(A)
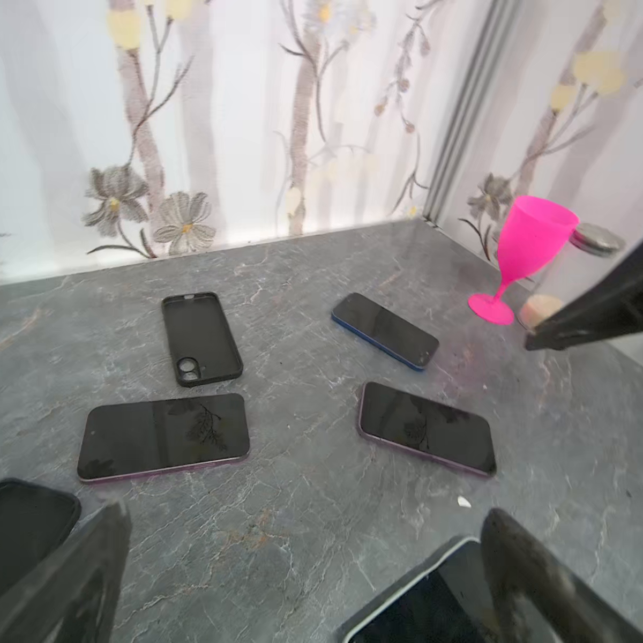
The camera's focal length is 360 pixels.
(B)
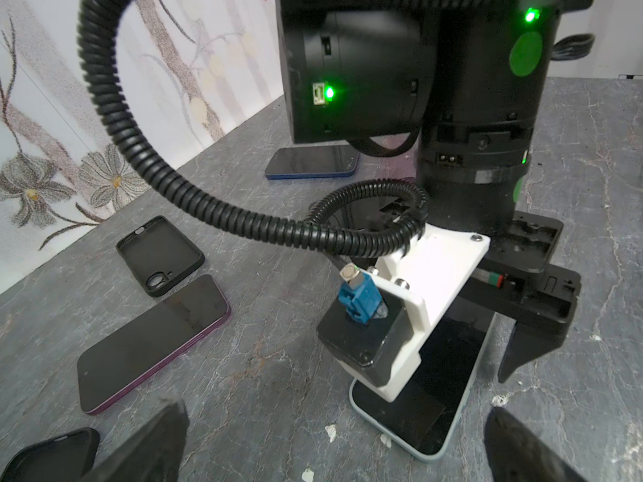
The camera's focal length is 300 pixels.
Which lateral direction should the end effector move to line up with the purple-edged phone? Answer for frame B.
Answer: left
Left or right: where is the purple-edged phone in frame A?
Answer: right
